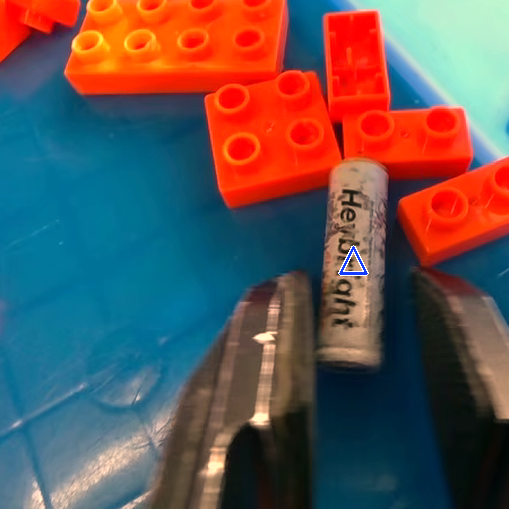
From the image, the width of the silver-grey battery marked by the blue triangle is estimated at 0.013 meters.
